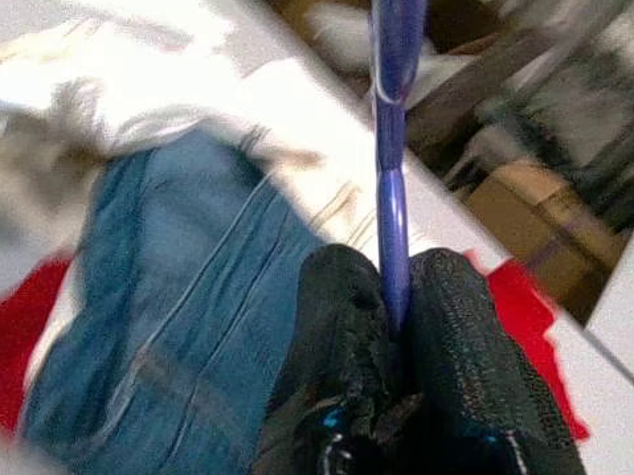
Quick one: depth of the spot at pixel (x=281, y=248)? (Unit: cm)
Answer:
37.5 centimeters
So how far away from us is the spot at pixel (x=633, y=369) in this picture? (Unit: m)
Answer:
0.686 meters
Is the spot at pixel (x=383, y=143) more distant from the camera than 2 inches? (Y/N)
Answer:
Y
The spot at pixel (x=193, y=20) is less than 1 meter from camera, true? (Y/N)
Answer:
Y
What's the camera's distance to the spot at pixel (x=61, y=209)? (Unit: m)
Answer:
0.411 meters
